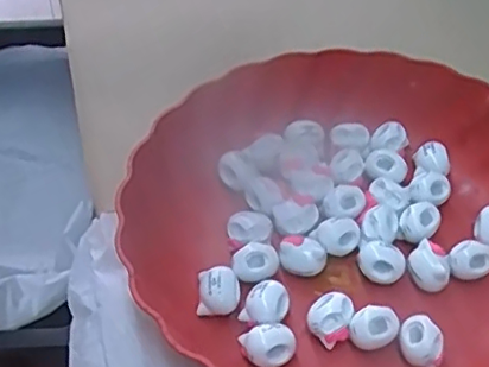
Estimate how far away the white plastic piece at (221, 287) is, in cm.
36.1
